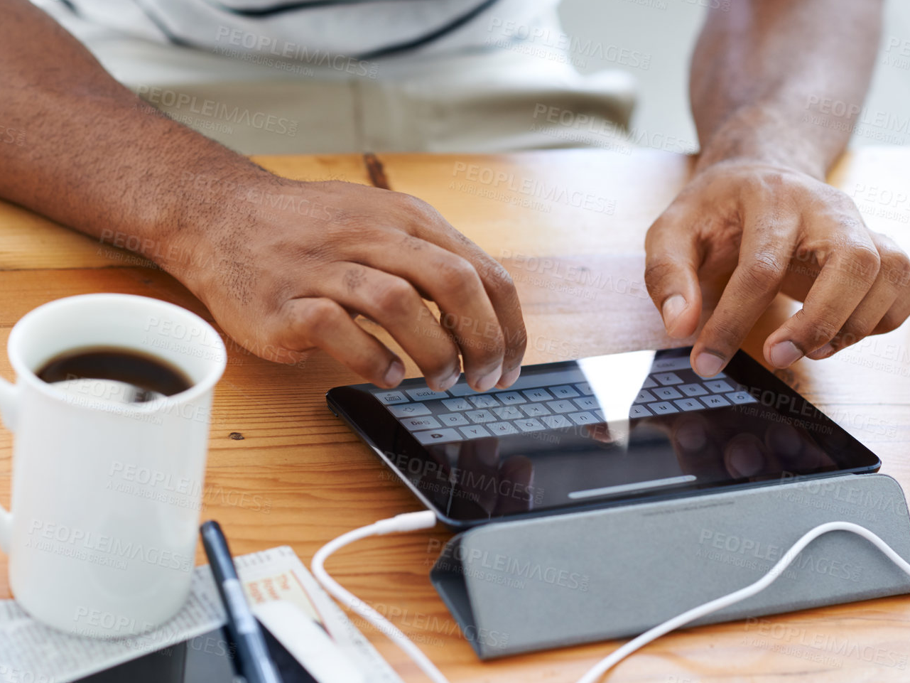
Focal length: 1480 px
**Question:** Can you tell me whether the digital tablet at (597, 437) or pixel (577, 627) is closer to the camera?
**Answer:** Pixel (577, 627).

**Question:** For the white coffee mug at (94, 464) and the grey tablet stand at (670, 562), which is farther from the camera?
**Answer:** The grey tablet stand.

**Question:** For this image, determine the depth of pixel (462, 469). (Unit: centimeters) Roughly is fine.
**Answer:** 60 centimeters.

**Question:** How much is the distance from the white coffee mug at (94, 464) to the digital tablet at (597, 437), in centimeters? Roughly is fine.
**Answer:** 23 centimeters.

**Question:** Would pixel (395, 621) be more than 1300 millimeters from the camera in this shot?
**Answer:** Nope.

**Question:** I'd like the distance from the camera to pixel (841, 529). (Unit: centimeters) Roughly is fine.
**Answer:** 60 centimeters.

